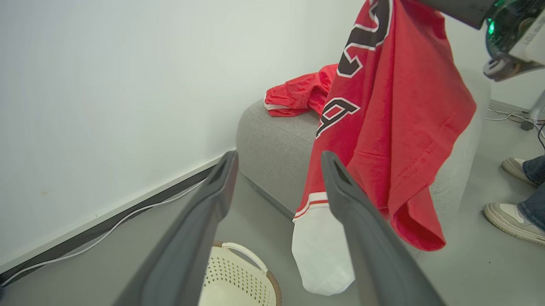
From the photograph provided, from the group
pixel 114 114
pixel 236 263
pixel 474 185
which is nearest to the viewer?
pixel 236 263

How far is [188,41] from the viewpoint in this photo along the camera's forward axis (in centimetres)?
52.1

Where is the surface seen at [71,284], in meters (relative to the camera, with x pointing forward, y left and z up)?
(0.443, 0.465, -0.314)

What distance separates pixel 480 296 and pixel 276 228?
506mm

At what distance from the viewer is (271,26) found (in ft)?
2.214

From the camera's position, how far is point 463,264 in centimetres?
50.4

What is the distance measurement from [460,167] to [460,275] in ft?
1.062

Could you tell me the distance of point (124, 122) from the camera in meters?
0.495

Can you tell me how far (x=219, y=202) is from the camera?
85 millimetres

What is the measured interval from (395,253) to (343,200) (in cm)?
2.6

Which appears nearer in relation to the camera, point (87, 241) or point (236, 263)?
point (236, 263)

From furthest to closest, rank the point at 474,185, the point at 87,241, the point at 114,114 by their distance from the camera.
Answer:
the point at 474,185 > the point at 87,241 > the point at 114,114

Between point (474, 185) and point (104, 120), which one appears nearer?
point (104, 120)

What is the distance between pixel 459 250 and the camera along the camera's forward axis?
0.535 meters

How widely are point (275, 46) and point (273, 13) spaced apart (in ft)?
0.329

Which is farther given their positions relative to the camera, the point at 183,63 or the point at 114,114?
the point at 183,63

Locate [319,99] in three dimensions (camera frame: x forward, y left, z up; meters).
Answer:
(0.449, -0.103, 0.106)

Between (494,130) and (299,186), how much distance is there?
1353 millimetres

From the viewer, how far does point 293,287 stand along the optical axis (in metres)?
0.468

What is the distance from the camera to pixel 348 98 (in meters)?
0.191

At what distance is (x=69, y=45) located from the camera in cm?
36.6

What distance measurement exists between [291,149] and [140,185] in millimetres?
459

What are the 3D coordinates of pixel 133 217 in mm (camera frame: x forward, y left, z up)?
(598, 412, -205)
